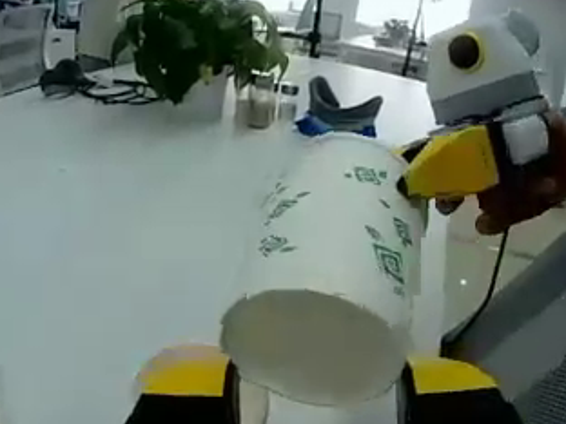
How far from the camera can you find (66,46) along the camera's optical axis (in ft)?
8.562

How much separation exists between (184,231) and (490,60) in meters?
0.396

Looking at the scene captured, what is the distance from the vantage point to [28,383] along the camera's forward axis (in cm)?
25.1

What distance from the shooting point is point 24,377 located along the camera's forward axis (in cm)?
25.4

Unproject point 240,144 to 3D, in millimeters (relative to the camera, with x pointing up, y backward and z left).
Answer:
(134, -753, 86)

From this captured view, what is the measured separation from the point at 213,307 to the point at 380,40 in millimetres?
4229

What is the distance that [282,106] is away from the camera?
0.893 meters

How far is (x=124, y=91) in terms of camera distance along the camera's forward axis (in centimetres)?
98.8

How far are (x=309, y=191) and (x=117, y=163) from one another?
0.570 metres

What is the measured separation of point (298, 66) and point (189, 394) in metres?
1.717

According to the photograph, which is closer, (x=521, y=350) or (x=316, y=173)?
(x=316, y=173)

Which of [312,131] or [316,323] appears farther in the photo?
[312,131]

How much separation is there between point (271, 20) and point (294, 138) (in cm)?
26.5

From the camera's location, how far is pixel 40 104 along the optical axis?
858mm

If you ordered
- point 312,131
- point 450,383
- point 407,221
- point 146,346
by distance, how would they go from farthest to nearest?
1. point 312,131
2. point 146,346
3. point 407,221
4. point 450,383

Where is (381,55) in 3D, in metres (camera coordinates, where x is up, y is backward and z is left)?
(1.458, -3.285, -0.912)

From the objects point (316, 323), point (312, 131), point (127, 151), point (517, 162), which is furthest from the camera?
point (312, 131)

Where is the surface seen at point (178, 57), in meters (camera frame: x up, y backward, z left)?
(0.310, -0.716, 0.217)

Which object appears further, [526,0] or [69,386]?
[526,0]

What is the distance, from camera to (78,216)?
470 mm

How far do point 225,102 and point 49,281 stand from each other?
0.743 m

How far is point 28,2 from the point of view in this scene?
3608 millimetres

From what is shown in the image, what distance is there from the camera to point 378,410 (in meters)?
0.286
